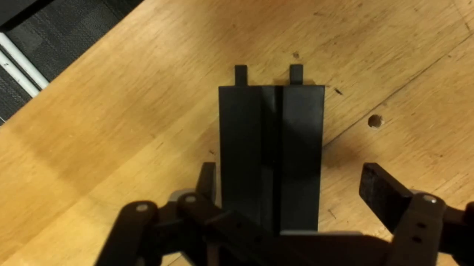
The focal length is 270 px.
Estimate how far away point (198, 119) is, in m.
0.178
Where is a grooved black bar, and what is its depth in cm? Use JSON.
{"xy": [303, 97], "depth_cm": 16.3}
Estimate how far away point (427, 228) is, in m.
0.089
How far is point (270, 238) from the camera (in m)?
0.083
